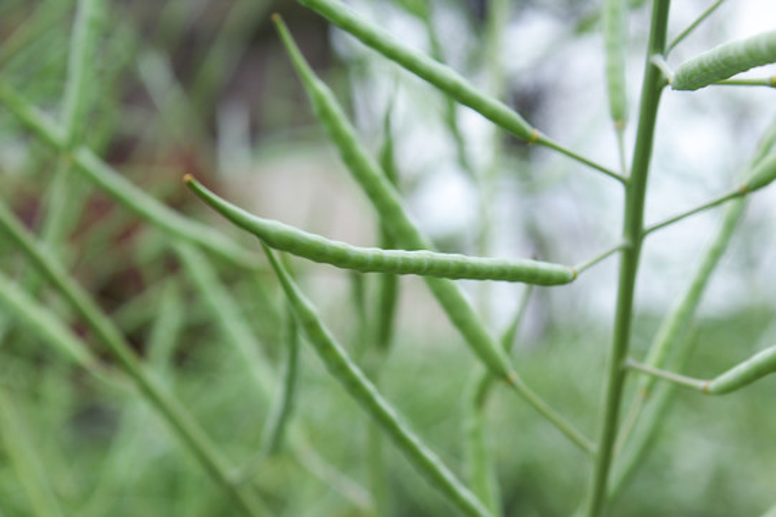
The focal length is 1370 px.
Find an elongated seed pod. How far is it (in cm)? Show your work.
Location: (382, 256)
Endpoints: (187, 184), (572, 279)
Apparent size = √((572 - 187)² + (279 - 184)²) = 397 px
Actual size ≈ 5.4 cm
Distance = focal length × actual size / apparent size = 1370 × 5.4 / 397 = 18.6 cm
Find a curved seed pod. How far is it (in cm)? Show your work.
Location: (413, 237)
Endpoints: (275, 17), (585, 448)
Apparent size = √((585 - 275)² + (448 - 17)²) = 531 px
Actual size ≈ 9.4 cm
Distance = focal length × actual size / apparent size = 1370 × 9.4 / 531 = 24.3 cm
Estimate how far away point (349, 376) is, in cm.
22.3
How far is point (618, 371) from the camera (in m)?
0.23
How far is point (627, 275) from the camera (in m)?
0.22
